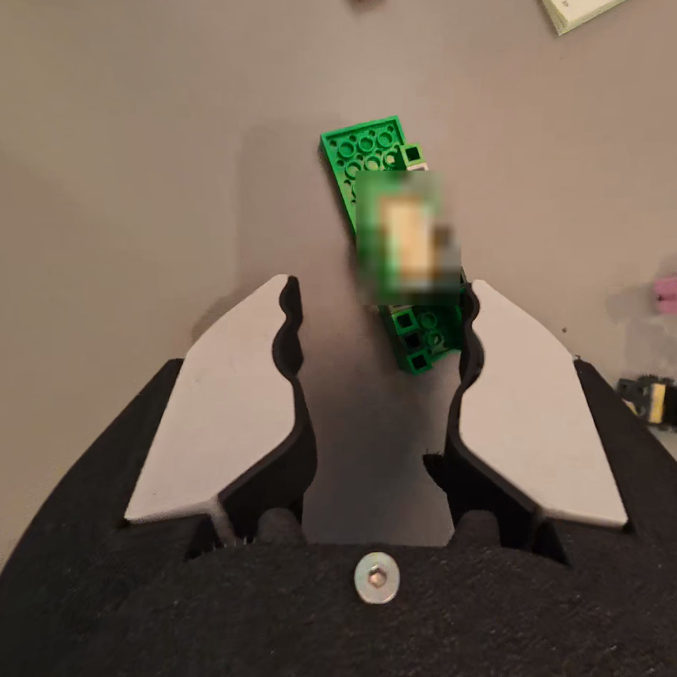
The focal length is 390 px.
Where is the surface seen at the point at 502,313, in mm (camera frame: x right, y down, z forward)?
(46, -7, 102)

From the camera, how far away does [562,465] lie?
6.5cm

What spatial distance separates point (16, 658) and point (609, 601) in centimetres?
7.1

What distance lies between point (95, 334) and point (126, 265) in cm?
2.6

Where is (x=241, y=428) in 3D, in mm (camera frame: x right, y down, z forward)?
(-18, 17, 78)

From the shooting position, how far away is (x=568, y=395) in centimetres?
7.8

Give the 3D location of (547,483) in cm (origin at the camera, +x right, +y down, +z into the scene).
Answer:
(3.5, 2.4, 6.3)

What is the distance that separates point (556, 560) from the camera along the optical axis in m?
0.06

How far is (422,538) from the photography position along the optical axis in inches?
6.33

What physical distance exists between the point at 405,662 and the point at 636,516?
4.2 cm

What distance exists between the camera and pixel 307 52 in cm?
14.7

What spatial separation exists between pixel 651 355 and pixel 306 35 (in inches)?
8.02

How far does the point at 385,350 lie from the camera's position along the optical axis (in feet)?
0.51

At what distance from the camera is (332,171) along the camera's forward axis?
150 mm

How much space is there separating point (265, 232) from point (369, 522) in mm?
120

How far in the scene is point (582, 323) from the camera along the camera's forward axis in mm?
162

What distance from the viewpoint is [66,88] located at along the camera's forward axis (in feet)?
0.46
